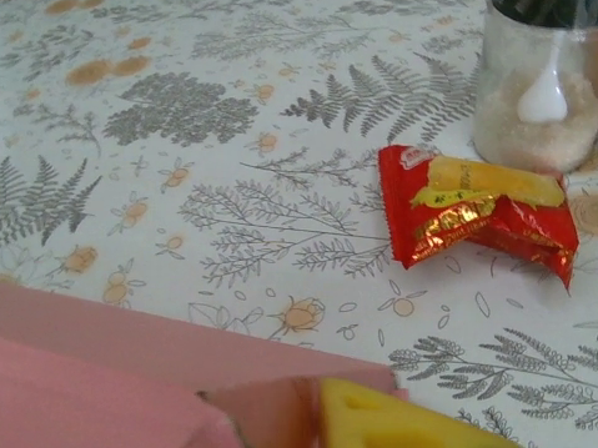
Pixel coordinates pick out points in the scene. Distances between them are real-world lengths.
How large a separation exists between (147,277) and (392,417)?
0.213 m

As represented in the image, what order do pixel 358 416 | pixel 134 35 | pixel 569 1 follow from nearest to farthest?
pixel 358 416 → pixel 569 1 → pixel 134 35

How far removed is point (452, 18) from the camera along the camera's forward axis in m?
0.382

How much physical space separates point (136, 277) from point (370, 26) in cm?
27.3

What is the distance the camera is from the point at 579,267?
0.226 metres

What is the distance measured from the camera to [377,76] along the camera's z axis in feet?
1.143

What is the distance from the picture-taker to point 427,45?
14.31 inches

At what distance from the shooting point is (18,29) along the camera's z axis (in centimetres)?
52.3

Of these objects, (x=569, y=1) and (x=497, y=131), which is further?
(x=497, y=131)

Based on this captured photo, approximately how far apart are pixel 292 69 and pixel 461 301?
228 mm

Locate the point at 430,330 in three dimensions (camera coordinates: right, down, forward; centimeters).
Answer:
(5.8, 4.7, 21.8)

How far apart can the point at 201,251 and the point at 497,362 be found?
15.8 cm

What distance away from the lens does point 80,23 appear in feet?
1.652

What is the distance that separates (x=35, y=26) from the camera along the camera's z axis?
520mm

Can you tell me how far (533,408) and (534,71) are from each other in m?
0.145

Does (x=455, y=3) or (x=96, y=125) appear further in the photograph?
(x=455, y=3)

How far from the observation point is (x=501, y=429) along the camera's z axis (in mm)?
187

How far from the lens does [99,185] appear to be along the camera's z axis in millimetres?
324

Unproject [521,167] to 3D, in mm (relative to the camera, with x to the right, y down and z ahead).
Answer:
(117, -30, 259)

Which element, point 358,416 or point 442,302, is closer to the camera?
point 358,416

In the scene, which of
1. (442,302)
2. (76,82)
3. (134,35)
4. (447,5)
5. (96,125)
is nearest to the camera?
(442,302)

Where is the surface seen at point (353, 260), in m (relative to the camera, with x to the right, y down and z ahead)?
(0.028, 0.018, 0.250)

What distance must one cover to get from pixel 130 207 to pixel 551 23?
24.5 centimetres
